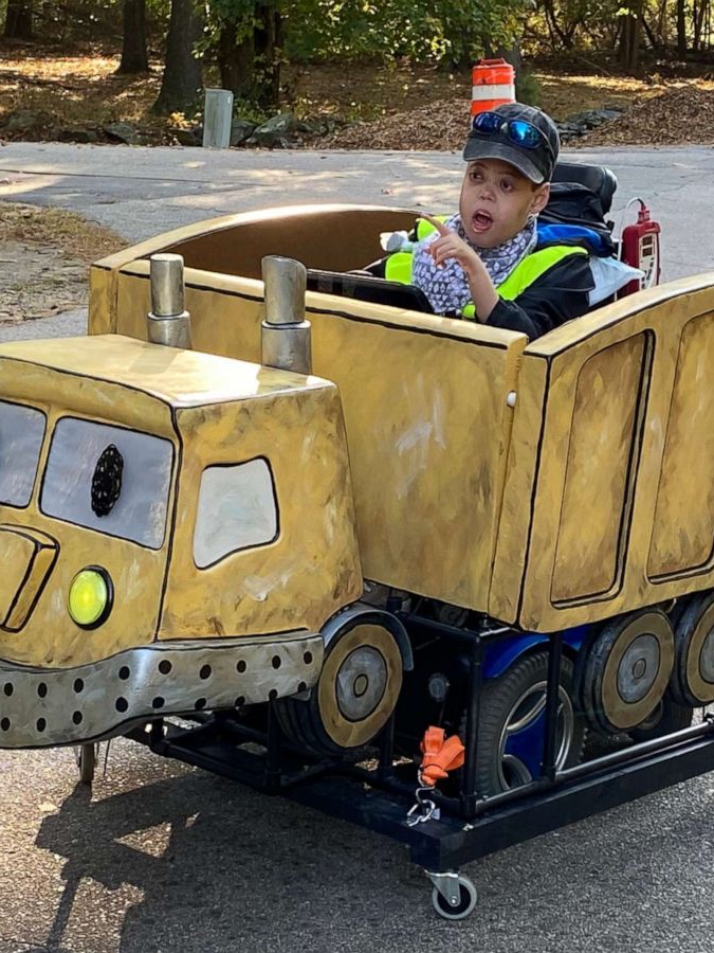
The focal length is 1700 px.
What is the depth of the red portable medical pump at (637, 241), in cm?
406.2
